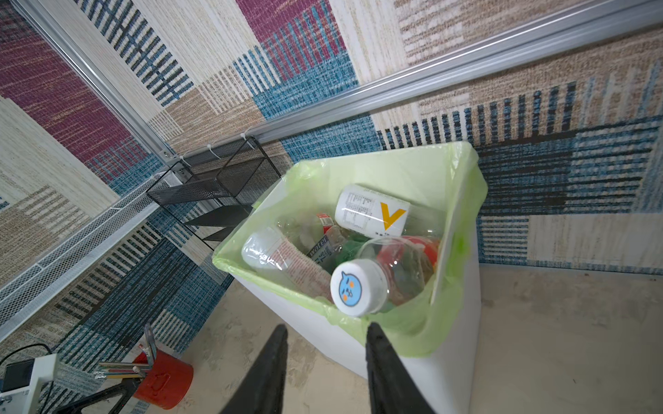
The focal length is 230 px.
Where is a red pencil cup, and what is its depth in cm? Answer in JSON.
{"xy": [162, 390], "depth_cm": 53.7}
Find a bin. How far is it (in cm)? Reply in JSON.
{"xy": [431, 176], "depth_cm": 30.1}
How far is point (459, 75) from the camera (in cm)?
27.4
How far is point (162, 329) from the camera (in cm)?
68.7
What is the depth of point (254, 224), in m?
0.364
